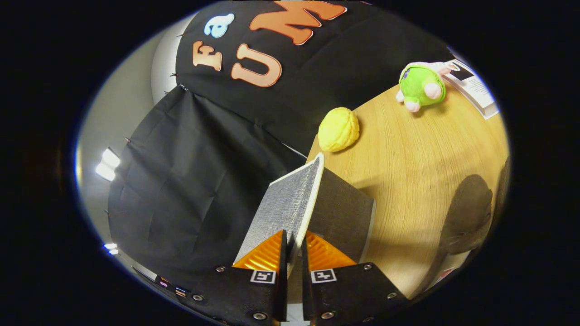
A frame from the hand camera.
(1) What's the 3D distance the wooden table seen at (408, 163) to the yellow ridged toy seen at (338, 130)? No need to be exact.
Solution: about 233 mm
(2) Which is the more distant of the yellow ridged toy seen at (338, 130) and the wooden table seen at (408, 163)?
Solution: the yellow ridged toy
(3) Is the separation between point (389, 208) and the camera under 95 mm? Reply YES or NO.
Solution: NO
(4) At what distance from the camera does point (240, 131) appear? No need to be exact.
Solution: about 995 mm
(5) For this image, is the camera closer to point (231, 155) or not, when compared with point (248, 92)? Reply YES or NO.
Solution: NO
(6) What's the length of the vector from point (231, 155) to point (240, 131)? No need to be exact.
Solution: about 216 mm
